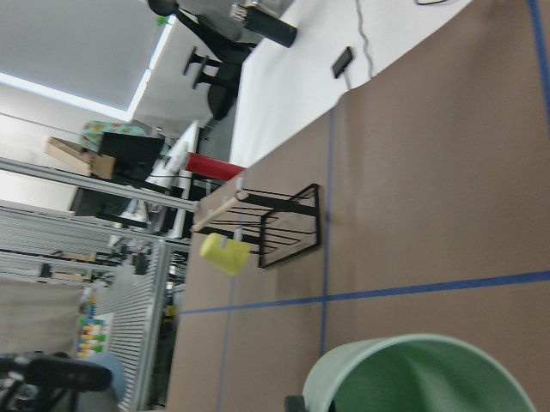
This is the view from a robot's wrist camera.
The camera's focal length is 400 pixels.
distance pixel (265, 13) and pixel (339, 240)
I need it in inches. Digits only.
33.9

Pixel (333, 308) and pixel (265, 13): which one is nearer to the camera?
pixel (333, 308)

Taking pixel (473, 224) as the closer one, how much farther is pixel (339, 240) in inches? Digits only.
9.8

